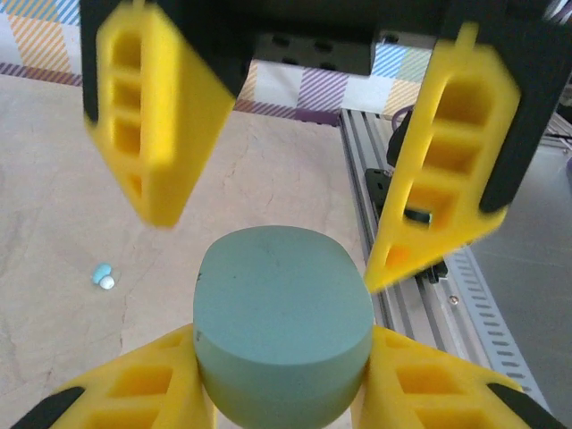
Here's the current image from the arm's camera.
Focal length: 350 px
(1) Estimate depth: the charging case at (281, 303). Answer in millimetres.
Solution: 70 millimetres
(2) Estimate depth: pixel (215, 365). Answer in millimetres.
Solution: 64 millimetres
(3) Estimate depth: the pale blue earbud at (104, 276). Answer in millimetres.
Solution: 332 millimetres
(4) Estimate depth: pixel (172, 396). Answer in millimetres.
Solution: 58 millimetres
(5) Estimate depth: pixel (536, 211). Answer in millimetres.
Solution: 545 millimetres
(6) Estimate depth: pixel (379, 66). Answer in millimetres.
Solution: 654 millimetres
